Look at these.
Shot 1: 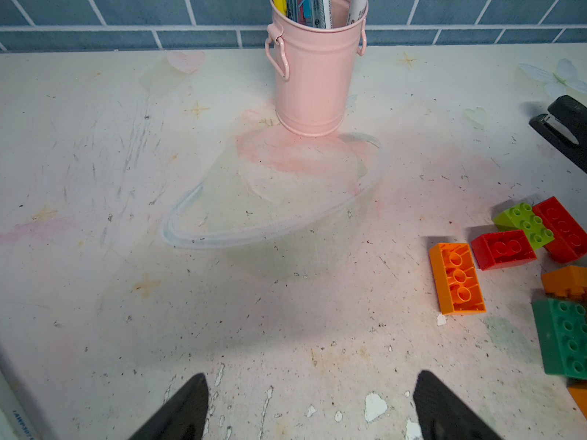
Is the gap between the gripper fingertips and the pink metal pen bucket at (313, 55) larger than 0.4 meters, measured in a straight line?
no
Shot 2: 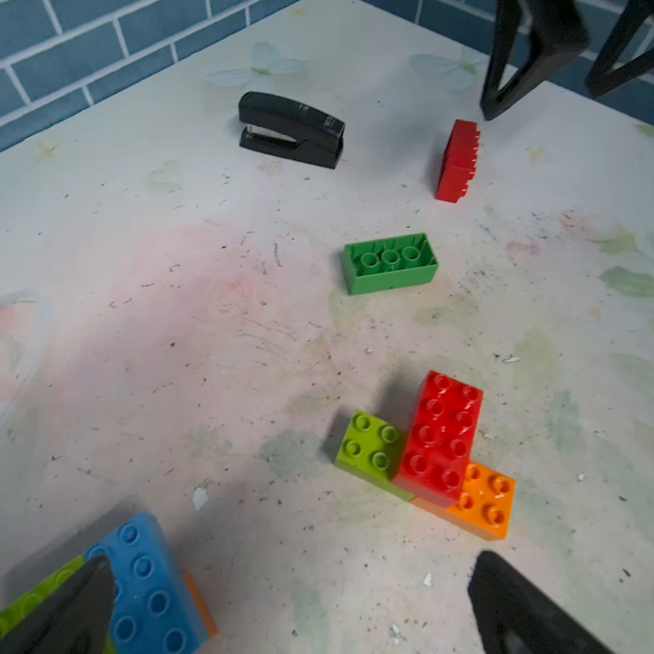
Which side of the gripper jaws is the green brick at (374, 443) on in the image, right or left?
right
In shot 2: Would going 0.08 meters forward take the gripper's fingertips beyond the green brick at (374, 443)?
no
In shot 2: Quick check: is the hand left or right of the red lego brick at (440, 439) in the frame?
left
